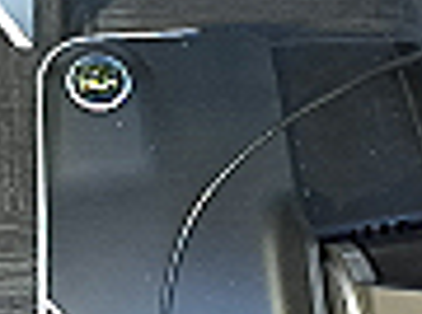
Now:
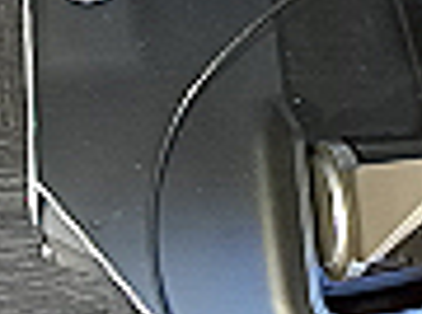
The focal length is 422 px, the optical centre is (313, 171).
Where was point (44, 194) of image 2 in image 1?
[53, 311]
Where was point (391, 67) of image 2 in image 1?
[400, 151]
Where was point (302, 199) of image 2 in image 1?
[316, 306]
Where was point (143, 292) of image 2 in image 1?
out of view
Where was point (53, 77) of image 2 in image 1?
[65, 189]
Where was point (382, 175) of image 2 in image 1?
[401, 302]
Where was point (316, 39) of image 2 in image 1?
[325, 127]
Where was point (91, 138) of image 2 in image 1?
[102, 250]
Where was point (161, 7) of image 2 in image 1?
[172, 109]
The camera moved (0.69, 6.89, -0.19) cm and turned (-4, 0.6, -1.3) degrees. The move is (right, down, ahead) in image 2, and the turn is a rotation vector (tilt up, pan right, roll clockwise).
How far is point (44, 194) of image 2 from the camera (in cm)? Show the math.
In image 1: (53, 311)
Lens distortion: small
Corrected for the turn = (53, 311) rotated by (4, -0.6, 1.3) degrees = (49, 274)
Shift in y = 274 − 194 = 80 px
Pixels from centre = 274 − 171 = 103 px
Depth = (focal length × move down − pixels from centre × move ahead) / shift = (422 × 6.89 − 103 × (-0.19)) / 80 = (2907.58 − (-19.57)) / 80 = 2927.15 / 80 = 36.6 cm
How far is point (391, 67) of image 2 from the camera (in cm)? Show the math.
In image 1: (400, 151)
Lens distortion: small
Corrected for the turn = (400, 151) rotated by (4, -0.6, 1.3) degrees = (397, 123)
Shift in y = 123 − 67 = 56 px
Pixels from centre = 123 − 171 = -48 px
Depth = (focal length × move down − pixels from centre × move ahead) / shift = (422 × 6.89 − (-48) × (-0.19)) / 56 = (2907.58 − 9.12) / 56 = 2898.46 / 56 = 51.8 cm
